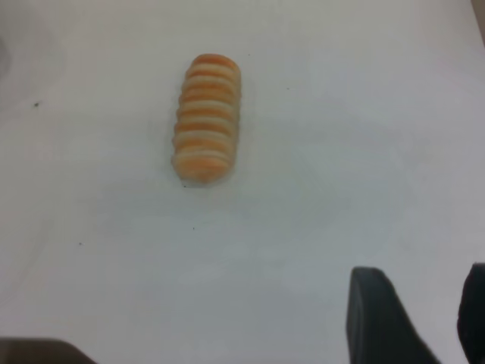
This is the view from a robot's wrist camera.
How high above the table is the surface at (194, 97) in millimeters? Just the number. 39
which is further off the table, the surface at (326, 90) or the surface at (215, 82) surface at (215, 82)
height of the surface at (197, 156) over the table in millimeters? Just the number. 39
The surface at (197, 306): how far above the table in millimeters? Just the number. 0
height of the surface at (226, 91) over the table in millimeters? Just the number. 38
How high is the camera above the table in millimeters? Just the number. 418
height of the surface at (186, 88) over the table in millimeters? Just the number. 35
